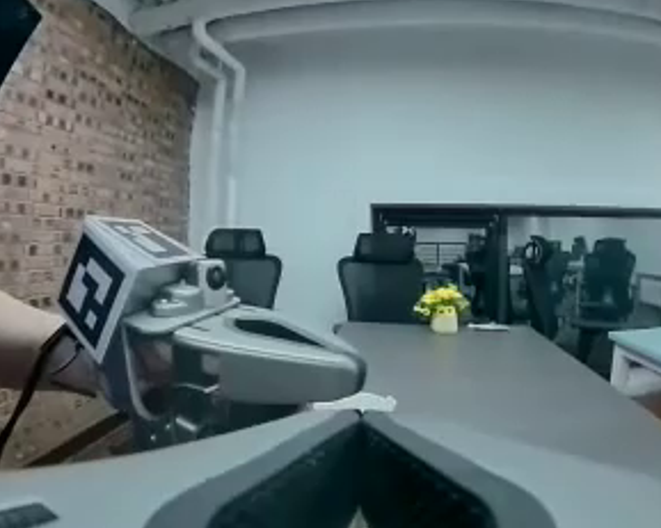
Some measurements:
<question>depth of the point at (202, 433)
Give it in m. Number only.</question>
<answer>0.20</answer>
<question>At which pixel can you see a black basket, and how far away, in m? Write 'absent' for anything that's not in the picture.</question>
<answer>absent</answer>
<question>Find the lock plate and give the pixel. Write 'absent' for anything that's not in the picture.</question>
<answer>absent</answer>
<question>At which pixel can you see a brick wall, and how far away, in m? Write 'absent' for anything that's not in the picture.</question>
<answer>(65, 179), 1.41 m</answer>
